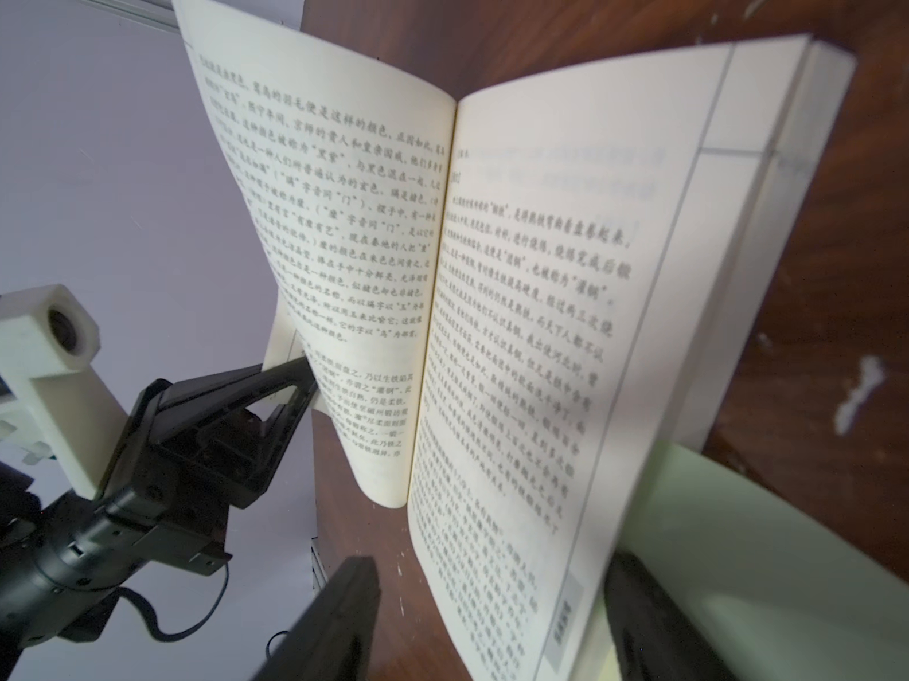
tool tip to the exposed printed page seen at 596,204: 8.8 cm
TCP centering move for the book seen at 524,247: right 1.2 cm; up 6.0 cm
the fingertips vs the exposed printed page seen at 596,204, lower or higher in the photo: lower
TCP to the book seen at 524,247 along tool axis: 5.9 cm
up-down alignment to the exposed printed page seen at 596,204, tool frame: up 7.4 cm
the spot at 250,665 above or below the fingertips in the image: below
